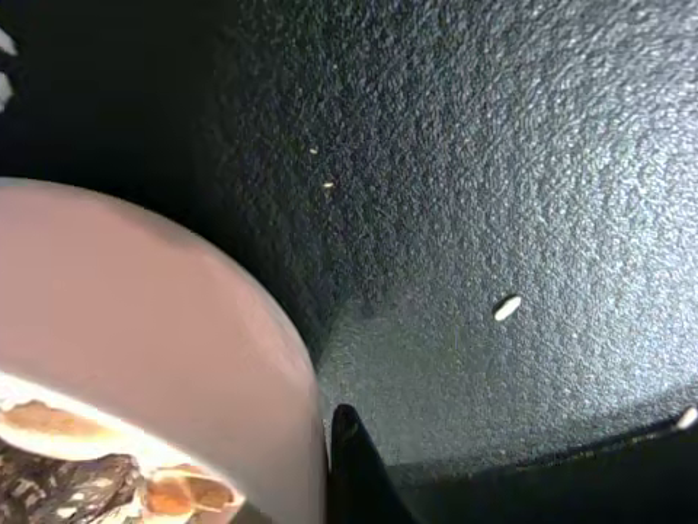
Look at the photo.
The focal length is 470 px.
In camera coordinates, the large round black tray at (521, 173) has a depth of 0.076m.
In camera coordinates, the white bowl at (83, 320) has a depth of 0.058m.
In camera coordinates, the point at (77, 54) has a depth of 0.066m.
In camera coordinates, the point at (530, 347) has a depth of 0.100m.
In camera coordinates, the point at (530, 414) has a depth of 0.114m.
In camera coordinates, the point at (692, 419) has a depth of 0.114m.
